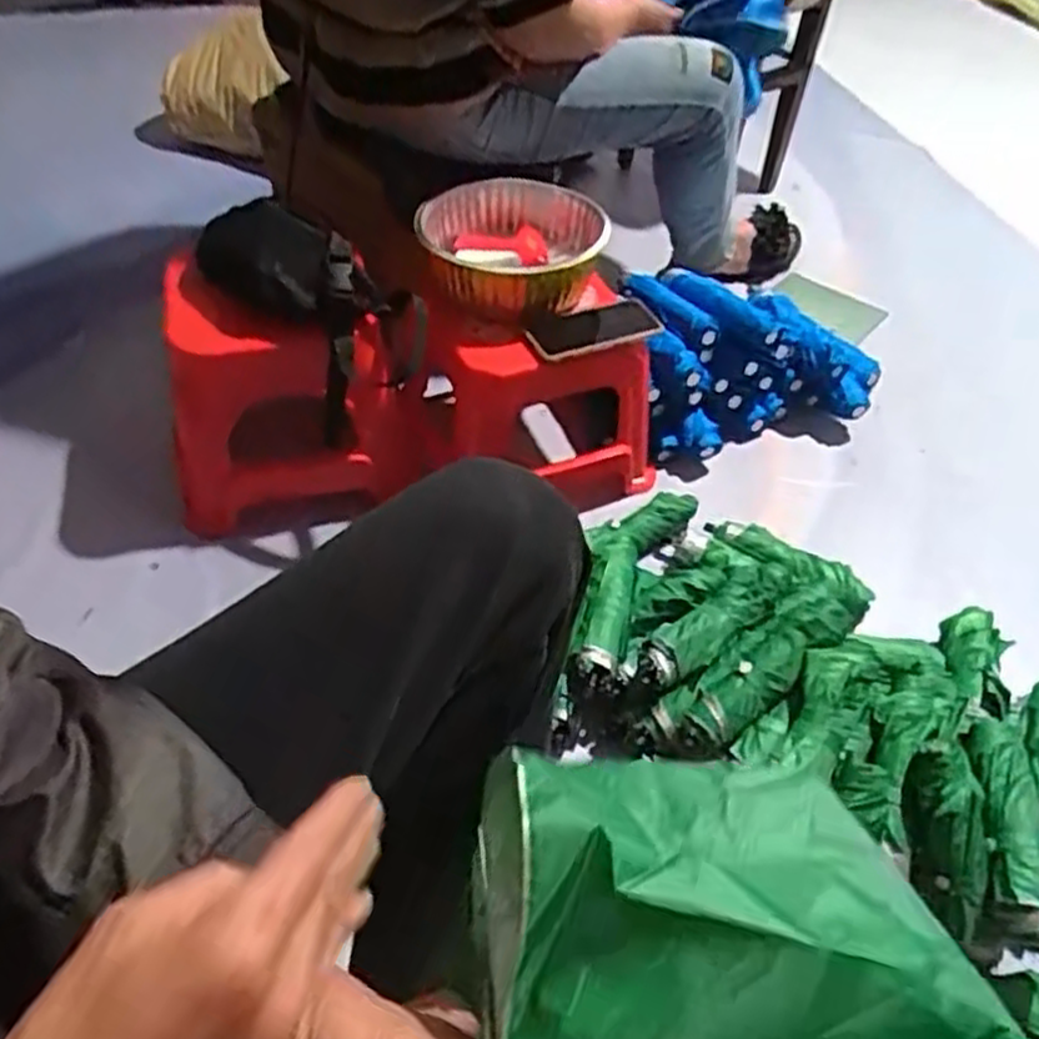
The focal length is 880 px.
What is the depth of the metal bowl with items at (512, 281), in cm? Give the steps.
Edges: (414, 232), (611, 232)
Physical size ≈ 25.1 cm
Size in the image = 611 − 414 = 197 px
Depth = focal length × physical size / size in the image = 880 × 25.1 / 197 = 112.1 cm
